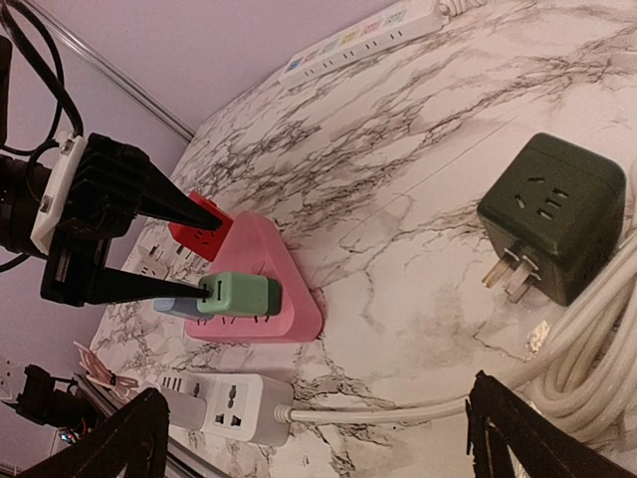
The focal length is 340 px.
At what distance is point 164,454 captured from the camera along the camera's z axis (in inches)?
3.32

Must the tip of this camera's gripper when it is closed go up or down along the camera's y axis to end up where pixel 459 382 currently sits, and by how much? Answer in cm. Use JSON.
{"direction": "down", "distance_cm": 2.7}

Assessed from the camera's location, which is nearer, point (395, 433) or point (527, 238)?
point (527, 238)

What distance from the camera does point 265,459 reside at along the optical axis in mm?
211

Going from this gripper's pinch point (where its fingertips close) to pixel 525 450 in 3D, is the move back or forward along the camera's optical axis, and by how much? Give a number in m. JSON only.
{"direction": "back", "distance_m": 0.032}

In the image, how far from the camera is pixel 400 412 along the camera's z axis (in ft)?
0.566

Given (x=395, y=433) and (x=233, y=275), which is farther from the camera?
(x=233, y=275)

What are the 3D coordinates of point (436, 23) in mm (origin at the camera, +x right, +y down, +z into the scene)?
(158, -266, 354)

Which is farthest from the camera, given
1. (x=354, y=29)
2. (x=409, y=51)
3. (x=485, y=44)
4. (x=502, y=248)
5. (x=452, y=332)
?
(x=354, y=29)

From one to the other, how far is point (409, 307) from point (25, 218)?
239mm

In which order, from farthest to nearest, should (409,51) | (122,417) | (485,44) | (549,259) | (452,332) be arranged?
(409,51) > (485,44) > (452,332) > (549,259) > (122,417)

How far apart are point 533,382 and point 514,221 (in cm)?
7.2

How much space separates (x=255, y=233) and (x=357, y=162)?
12.1 cm

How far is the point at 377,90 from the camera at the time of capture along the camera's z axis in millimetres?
376

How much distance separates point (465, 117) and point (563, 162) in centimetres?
15.4

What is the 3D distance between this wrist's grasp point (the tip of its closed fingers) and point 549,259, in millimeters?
108

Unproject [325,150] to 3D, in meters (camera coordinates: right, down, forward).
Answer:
(0.017, -0.096, 0.377)

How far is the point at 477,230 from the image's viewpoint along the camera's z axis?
7.99 inches

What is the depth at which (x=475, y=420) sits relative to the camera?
89 millimetres

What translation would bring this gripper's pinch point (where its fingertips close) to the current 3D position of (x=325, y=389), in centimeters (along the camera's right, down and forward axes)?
(0.9, 5.1, 12.1)

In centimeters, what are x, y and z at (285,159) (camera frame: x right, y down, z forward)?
(-3.2, -9.8, 43.1)

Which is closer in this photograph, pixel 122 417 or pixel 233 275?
pixel 122 417

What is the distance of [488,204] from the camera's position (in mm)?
145

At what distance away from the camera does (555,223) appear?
116 millimetres

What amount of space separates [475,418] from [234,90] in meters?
0.865

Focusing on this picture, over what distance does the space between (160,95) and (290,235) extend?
2.576 ft

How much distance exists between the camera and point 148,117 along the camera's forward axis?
2.942 ft
